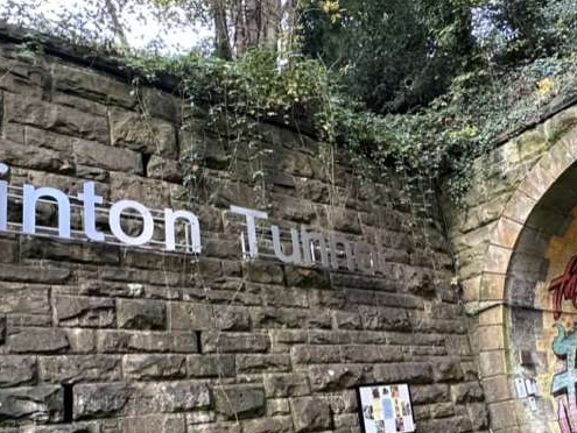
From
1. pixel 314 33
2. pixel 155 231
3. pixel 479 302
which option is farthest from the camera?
pixel 314 33

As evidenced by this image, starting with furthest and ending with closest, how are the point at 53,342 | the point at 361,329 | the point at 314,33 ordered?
the point at 314,33
the point at 361,329
the point at 53,342

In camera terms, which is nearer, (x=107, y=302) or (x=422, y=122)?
(x=107, y=302)

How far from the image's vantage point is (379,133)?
694 cm

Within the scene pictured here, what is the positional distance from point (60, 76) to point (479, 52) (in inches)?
296

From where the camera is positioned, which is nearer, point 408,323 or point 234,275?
point 234,275

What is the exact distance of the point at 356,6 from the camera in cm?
1131

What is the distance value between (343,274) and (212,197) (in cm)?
159

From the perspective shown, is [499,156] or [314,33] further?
[314,33]

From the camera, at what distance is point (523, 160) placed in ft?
22.9

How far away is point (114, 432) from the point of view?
3817 mm

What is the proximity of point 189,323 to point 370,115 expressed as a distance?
3895 millimetres

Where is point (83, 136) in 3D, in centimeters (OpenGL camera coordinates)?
(-160, 59, -473)

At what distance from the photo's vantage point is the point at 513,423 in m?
6.11

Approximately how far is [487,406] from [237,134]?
14.3ft

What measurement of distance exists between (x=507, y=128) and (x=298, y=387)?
4.59 metres

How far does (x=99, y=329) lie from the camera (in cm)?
409

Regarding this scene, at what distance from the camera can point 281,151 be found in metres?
5.92

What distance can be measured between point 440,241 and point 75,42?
15.3 ft

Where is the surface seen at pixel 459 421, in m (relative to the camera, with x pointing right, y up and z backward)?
(1.99, -2.38, -5.91)

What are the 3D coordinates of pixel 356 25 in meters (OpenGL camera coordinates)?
(1.38, 3.64, -11.27)

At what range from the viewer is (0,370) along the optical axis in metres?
3.64

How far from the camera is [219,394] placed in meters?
4.36
